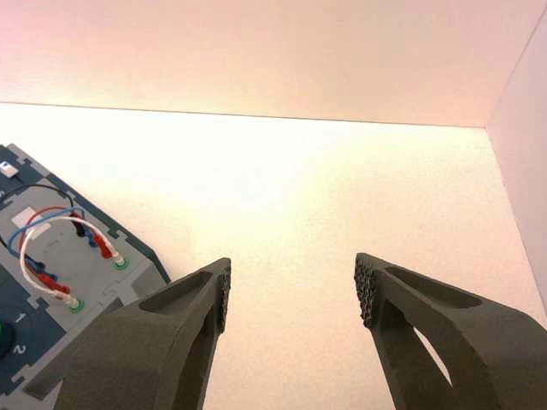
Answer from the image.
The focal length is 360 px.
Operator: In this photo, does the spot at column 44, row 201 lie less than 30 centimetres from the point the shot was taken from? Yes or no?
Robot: no
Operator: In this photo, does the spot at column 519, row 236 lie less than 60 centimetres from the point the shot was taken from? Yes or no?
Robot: yes
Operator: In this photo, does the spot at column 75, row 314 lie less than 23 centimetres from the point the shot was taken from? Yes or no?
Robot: no
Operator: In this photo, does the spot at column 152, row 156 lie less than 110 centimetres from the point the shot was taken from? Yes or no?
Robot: yes
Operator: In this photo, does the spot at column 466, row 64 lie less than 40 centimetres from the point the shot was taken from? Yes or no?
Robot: no
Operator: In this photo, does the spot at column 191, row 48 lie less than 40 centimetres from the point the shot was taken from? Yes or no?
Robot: no
